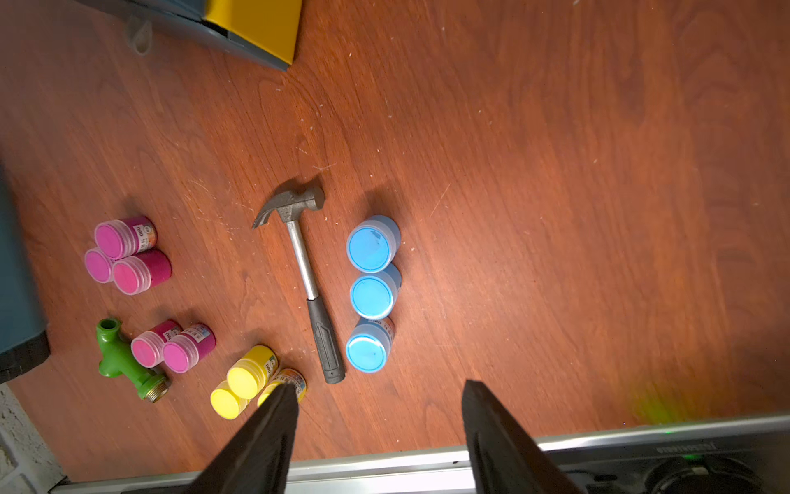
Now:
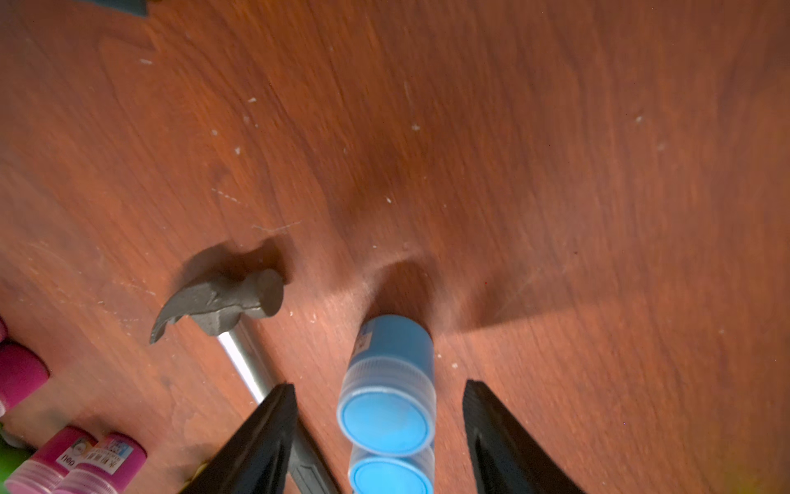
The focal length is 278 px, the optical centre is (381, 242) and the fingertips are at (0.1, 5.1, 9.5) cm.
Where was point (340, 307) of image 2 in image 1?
[352, 212]
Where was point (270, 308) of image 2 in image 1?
[319, 205]
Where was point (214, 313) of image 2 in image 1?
[290, 205]
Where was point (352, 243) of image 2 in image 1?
[360, 174]
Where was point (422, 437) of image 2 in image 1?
[386, 258]
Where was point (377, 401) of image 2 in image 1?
[366, 234]
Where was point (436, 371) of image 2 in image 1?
[402, 253]
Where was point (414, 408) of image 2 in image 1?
[384, 238]
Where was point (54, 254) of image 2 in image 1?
[204, 187]
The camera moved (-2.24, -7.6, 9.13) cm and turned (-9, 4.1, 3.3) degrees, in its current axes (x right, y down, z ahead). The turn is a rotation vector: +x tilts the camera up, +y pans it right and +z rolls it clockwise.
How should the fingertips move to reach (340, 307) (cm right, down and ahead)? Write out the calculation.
In image 1: (352, 212)
Lens distortion: small
Corrected for the turn = (352, 212) rotated by (9, -4.1, -3.3) degrees = (327, 169)
Disparity in y = 169 - 307 = -138 px
Pixels from centre = 169 - 242 = -73 px
Depth = (focal length · move down - pixels from centre · move ahead) / disparity = (278 · (-7.6) - (-73) · 9.13) / (-138) = (-2112.8 - (-666.49)) / (-138) = -1446.31 / (-138) = 10.5 cm
Right of the camera = (x - centre x) · depth / focal length = (340 - 381) · 10.5 / 278 = -1.5 cm
Down from the camera = (y - centre y) · depth / focal length = (307 - 242) · 10.5 / 278 = 2.5 cm
From the fingertips = (right, down, depth) - fingertips = (-1.5, 2.5, 10.5) - (0.1, 5.1, 9.5) = (-1.6, -2.6, 1.0) cm
Is that point where the fingertips would close? no
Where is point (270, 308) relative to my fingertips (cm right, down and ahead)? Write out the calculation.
In image 1: (319, 205)
Lens distortion: small
Corrected for the turn = (319, 205) rotated by (9, -4.1, -3.3) degrees = (292, 163)
Disparity in y = 163 - 308 = -145 px
Pixels from centre = 163 - 242 = -79 px
Depth = (focal length · move down - pixels from centre · move ahead) / disparity = (278 · (-7.6) - (-79) · 9.13) / (-145) = (-2112.8 - (-721.27)) / (-145) = -1391.53 / (-145) = 9.6 cm
Right of the camera ≈ -3.8 cm
Down from the camera ≈ 2.1 cm
From the fingertips = (right, down, depth) - fingertips = (-3.8, 2.1, 9.6) - (0.1, 5.1, 9.5) = (-3.9, -3.0, 0.1) cm
Is that point where the fingertips would close? no
